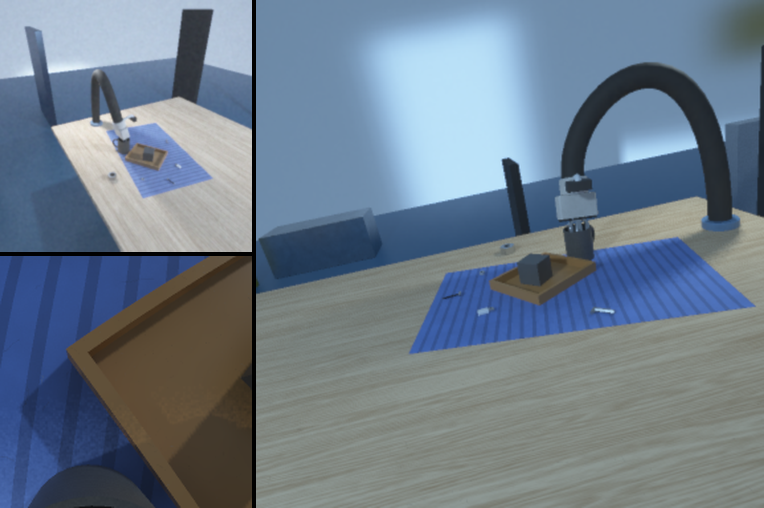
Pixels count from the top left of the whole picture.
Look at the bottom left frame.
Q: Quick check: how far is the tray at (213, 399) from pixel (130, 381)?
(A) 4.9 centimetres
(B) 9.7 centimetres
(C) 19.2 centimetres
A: A
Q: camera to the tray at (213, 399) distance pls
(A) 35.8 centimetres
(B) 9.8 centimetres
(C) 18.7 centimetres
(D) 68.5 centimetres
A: C
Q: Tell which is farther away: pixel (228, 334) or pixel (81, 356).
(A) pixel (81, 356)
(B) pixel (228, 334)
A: B
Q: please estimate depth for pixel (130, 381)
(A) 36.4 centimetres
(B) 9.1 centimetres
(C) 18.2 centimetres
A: C
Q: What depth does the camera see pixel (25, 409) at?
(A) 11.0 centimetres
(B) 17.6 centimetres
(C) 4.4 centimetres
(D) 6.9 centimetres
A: B
